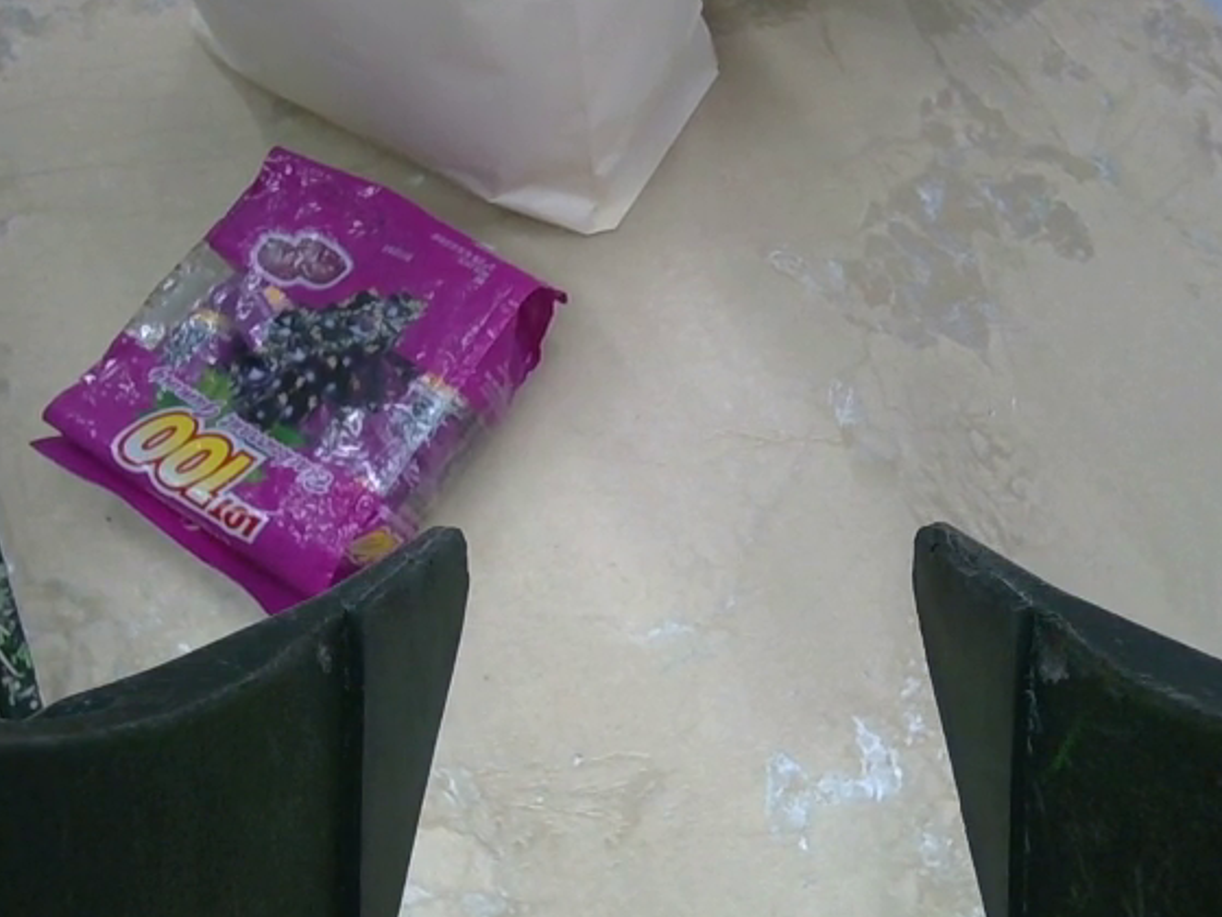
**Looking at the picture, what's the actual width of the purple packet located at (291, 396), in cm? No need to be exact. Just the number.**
14

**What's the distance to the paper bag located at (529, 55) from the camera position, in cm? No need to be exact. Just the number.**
32

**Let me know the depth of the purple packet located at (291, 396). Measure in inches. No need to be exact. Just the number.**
13

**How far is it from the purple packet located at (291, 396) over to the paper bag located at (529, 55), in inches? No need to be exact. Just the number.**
6

